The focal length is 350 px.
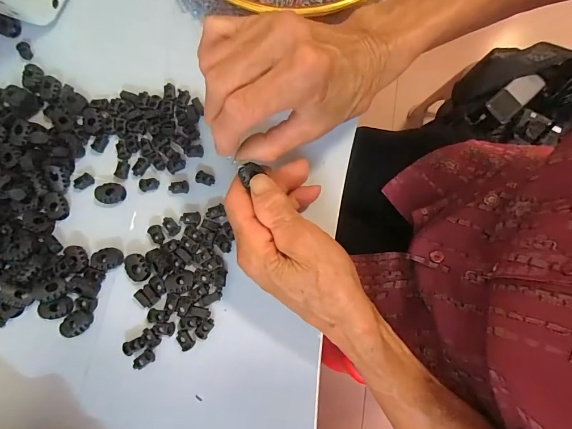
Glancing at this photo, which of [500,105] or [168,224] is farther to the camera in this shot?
[500,105]

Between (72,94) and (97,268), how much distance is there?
14.9 cm

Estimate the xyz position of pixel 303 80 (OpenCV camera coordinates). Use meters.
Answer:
(0.009, -0.071, 0.182)

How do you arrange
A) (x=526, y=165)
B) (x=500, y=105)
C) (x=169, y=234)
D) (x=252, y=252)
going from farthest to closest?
(x=500, y=105), (x=526, y=165), (x=169, y=234), (x=252, y=252)

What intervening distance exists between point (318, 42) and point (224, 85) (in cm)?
5.6

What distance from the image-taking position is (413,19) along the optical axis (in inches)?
8.90

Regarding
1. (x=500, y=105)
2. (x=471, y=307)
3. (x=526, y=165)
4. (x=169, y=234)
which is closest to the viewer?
(x=169, y=234)

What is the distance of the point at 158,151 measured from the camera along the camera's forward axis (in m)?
0.284

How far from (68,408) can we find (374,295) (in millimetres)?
285

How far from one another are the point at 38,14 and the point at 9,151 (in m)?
0.122

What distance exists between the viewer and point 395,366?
22.4 centimetres

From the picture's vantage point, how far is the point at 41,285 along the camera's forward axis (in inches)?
10.07

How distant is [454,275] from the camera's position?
32.2cm

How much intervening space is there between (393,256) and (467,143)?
0.176m

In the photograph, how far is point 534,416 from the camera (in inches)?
7.93

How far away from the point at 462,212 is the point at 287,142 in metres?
0.203

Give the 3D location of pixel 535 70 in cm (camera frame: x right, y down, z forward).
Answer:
(48.0, -27.8, 66.5)

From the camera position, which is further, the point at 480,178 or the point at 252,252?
the point at 480,178

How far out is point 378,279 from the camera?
37.5 centimetres

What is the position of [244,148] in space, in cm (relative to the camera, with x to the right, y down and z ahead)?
(-2.7, -4.3, 22.5)

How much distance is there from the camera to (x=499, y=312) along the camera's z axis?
0.242 metres

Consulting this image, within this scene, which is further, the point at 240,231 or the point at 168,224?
the point at 168,224

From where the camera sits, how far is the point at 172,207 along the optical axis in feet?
0.917
